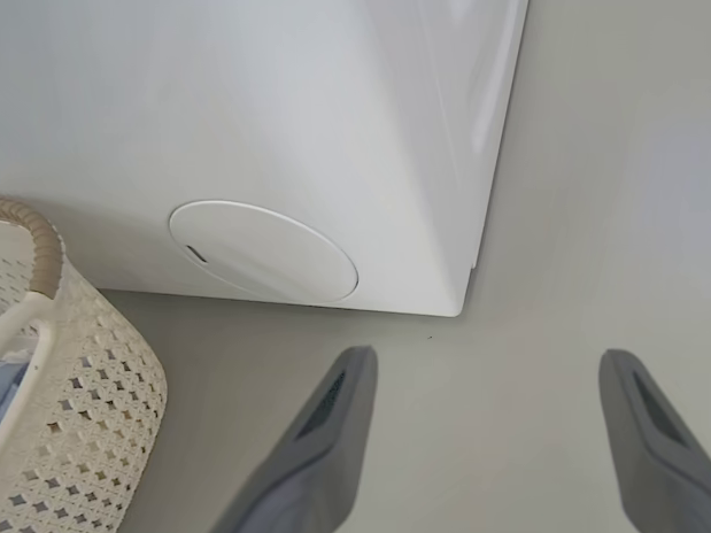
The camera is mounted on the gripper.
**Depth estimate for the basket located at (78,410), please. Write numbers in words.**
thirteen inches

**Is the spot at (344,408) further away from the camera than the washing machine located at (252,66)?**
no

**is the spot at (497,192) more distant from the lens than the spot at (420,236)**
yes

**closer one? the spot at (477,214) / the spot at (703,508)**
the spot at (703,508)

